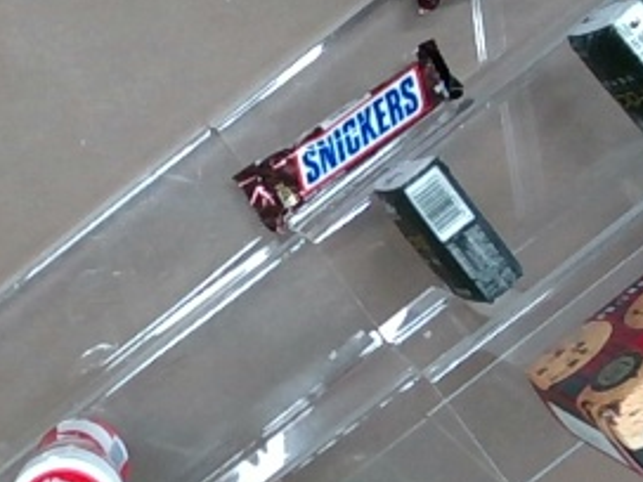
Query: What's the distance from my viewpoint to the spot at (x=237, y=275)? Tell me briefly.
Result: Roughly 578 mm.
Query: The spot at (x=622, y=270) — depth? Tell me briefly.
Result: Around 577 mm.
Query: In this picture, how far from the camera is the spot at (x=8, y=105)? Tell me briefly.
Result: Maybe 556 mm.
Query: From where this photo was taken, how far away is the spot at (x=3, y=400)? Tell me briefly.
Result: Roughly 561 mm from the viewpoint.
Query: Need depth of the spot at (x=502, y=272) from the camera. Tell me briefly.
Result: Around 447 mm.
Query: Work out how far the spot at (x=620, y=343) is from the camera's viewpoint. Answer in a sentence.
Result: I'd estimate 412 mm.
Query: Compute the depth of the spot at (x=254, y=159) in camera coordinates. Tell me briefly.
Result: Around 574 mm.
